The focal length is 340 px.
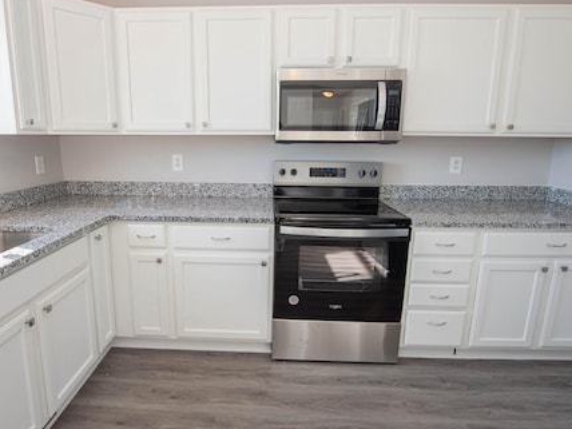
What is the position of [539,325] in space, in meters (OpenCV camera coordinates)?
(1.52, 0.67, 2.24)

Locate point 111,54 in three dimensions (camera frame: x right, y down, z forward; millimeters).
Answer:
(-1126, -1031, 2008)

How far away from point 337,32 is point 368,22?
19 cm

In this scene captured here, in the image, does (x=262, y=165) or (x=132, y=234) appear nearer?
(x=132, y=234)

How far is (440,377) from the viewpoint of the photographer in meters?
2.15

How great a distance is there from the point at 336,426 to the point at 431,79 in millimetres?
2055

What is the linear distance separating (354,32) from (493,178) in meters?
1.52

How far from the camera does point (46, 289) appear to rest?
143cm

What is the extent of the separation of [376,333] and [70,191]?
245cm

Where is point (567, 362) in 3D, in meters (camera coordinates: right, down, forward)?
(1.75, 0.93, 2.35)

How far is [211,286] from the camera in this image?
2.09 meters

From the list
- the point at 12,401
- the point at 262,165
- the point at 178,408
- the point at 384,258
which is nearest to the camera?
the point at 12,401

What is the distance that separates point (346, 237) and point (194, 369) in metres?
1.22

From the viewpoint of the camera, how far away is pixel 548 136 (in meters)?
2.32

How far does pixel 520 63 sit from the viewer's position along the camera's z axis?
7.17 feet

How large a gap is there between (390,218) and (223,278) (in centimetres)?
106

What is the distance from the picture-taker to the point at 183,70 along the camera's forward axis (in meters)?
2.07

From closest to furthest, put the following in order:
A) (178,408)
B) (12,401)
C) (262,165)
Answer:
(12,401)
(178,408)
(262,165)

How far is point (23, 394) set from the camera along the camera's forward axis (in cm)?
132

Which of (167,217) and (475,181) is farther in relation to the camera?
(475,181)

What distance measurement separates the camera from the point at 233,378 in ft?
6.54

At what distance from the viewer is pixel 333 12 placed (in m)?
2.04
